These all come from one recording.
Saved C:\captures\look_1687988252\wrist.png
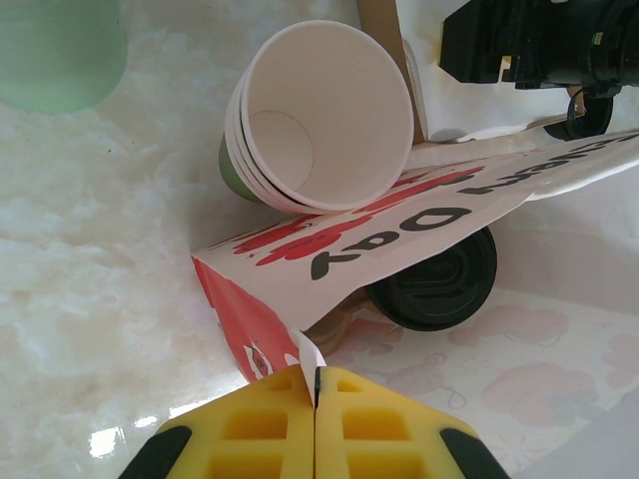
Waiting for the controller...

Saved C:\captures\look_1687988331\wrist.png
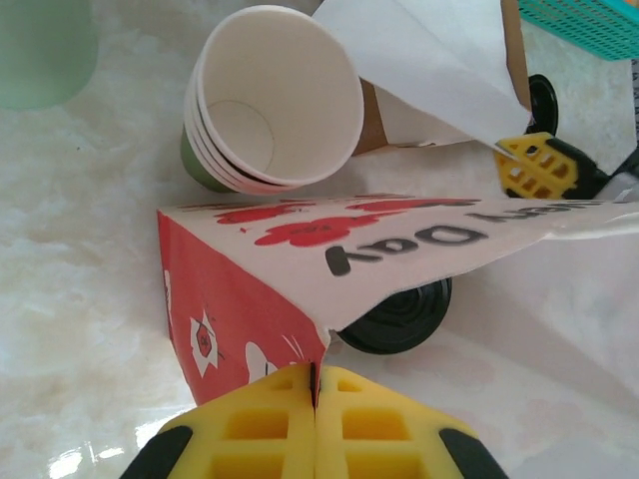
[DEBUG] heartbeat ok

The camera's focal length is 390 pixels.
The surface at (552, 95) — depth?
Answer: 48 cm.
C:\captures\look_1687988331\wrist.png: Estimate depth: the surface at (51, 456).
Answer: 28 cm.
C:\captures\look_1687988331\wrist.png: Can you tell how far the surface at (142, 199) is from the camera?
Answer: 31 cm.
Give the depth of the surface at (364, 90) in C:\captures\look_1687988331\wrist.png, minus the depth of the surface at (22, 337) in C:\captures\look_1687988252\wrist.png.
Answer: 8 cm.
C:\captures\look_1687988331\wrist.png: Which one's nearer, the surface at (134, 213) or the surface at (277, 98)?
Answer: The surface at (277, 98).
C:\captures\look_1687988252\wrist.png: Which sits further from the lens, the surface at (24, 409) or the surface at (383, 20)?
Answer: The surface at (383, 20).
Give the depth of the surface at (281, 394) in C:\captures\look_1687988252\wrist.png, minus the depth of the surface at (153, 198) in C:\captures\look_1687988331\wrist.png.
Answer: -24 cm.
